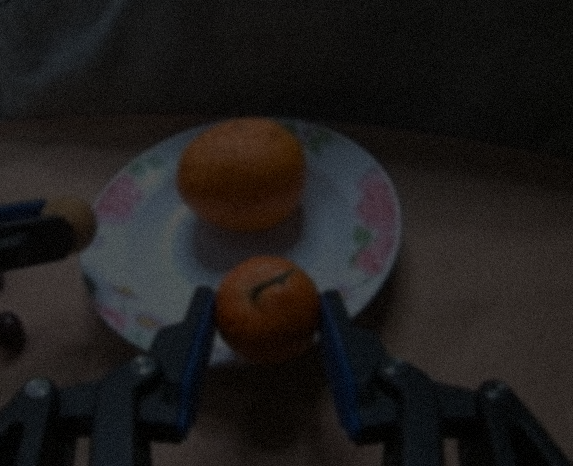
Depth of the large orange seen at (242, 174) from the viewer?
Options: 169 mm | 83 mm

169 mm

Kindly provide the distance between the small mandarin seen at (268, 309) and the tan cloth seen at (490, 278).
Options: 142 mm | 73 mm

142 mm

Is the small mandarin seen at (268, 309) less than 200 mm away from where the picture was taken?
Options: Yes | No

Yes

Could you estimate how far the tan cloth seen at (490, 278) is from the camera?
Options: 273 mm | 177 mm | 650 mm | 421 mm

177 mm

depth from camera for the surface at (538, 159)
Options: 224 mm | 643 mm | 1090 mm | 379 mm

224 mm

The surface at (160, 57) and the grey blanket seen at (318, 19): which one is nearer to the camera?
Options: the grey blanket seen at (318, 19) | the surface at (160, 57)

the grey blanket seen at (318, 19)

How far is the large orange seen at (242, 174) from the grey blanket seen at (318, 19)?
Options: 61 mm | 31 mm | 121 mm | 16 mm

121 mm

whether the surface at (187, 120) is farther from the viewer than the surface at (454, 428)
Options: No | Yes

Yes

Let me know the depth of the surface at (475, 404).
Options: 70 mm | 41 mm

70 mm

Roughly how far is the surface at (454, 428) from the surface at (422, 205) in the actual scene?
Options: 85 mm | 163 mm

163 mm

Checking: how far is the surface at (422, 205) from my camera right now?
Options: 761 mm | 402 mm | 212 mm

212 mm

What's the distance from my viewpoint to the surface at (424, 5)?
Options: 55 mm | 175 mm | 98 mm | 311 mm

175 mm

